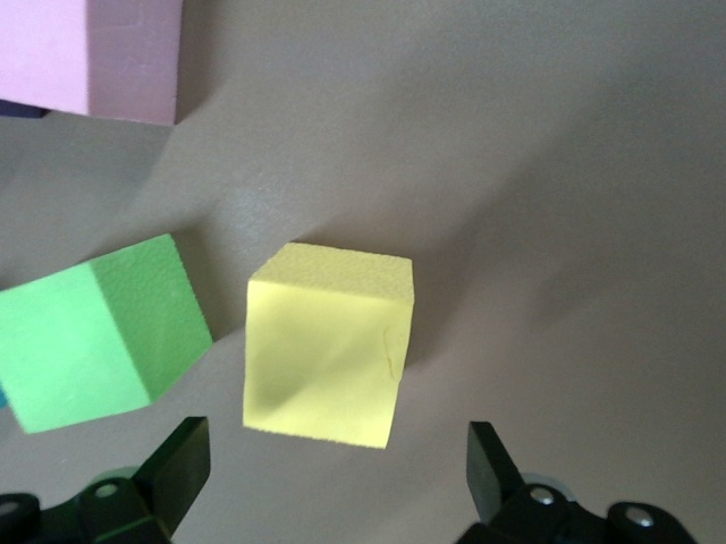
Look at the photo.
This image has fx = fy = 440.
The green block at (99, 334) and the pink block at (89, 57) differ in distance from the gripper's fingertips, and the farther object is the pink block.
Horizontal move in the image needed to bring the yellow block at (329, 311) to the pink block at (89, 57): left.
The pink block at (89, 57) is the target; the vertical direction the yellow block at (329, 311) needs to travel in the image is up.
